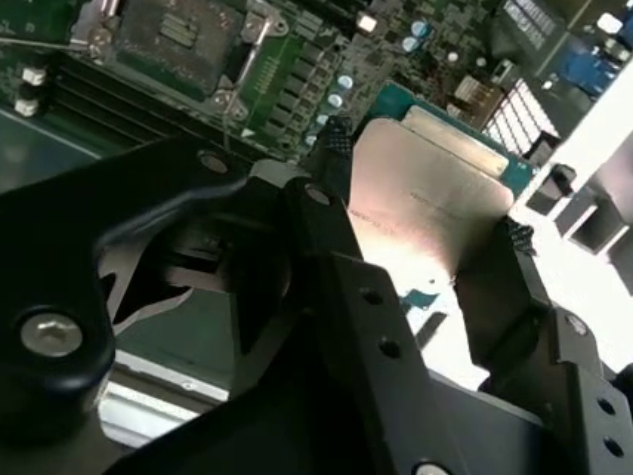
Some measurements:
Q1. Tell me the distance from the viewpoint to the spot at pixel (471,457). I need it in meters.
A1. Close to 0.075 m.

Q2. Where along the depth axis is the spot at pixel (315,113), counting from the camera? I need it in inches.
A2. Depth: 13.5 in.

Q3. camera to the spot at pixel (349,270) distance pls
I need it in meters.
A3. 0.089 m from the camera.

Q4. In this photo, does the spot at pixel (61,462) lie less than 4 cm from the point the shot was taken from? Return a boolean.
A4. false

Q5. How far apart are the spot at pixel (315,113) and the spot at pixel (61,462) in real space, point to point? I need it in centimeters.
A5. Around 29.6 cm.

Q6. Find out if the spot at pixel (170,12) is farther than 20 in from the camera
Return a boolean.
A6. false

